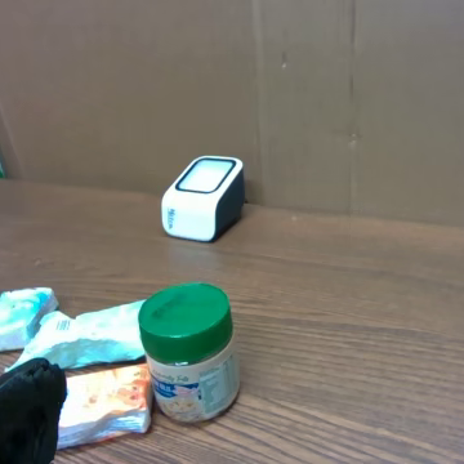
Looking at this frame, how far are the fingertips from the green-lidded jar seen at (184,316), in m? Roughly is fine.
Answer: 0.21 m
